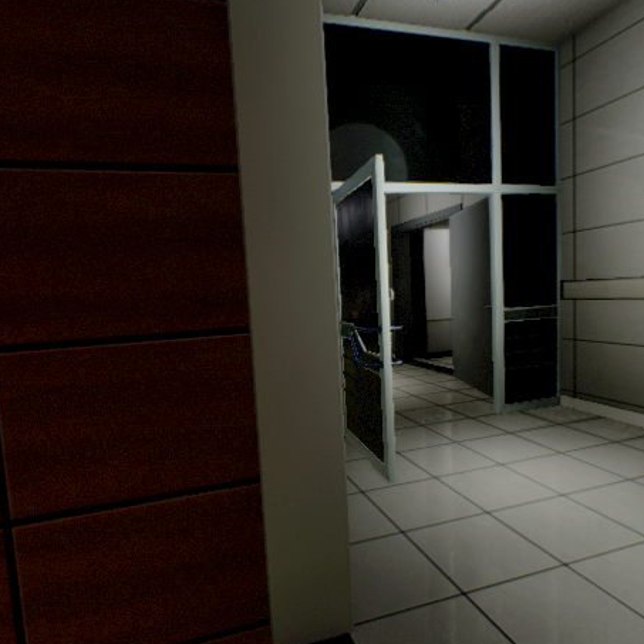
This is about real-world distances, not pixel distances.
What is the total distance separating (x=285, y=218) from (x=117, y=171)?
0.51m

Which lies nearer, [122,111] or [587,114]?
[122,111]

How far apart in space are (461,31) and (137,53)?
346 centimetres

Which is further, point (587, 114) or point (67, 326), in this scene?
point (587, 114)

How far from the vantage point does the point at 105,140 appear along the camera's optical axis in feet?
4.29

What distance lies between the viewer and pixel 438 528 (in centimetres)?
226

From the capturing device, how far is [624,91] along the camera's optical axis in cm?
365

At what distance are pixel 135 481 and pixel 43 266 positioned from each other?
686 millimetres

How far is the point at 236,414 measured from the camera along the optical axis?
146cm

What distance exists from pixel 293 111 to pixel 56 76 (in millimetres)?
670

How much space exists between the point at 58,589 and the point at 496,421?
353 centimetres

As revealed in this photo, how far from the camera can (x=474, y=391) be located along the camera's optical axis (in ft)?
16.8

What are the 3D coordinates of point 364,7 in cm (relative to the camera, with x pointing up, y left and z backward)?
(233, -31, -346)

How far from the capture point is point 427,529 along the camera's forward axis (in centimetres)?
225

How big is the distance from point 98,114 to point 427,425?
342 cm

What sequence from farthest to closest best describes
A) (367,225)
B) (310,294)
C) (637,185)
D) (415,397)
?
(415,397) > (637,185) > (367,225) > (310,294)

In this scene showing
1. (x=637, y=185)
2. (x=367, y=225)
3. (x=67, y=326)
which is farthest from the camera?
(x=637, y=185)

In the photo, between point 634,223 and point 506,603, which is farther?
point 634,223

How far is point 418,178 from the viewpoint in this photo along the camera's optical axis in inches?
151

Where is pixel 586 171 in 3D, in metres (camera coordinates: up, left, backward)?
(1.29, -2.27, -4.01)

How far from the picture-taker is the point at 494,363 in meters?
4.19

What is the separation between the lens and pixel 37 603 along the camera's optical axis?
1295 mm

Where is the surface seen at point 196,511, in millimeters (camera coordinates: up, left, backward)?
(-608, 402, -1430)
